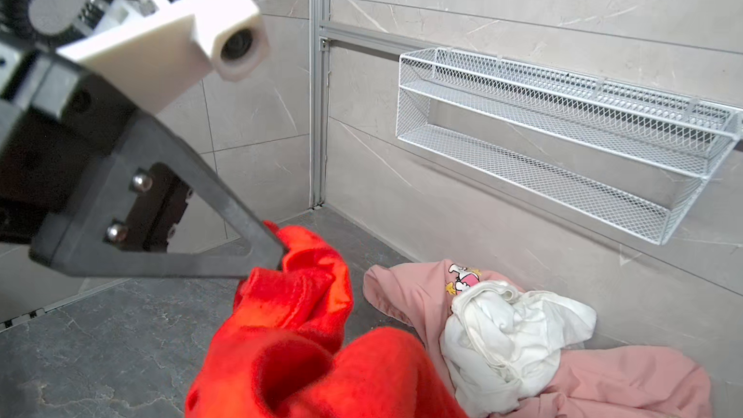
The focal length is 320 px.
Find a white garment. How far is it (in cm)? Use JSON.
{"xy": [506, 330], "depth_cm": 47.0}
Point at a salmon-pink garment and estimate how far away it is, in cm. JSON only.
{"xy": [612, 391], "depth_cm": 47.8}
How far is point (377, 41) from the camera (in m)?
0.667
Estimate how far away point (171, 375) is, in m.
0.484
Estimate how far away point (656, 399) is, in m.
0.467
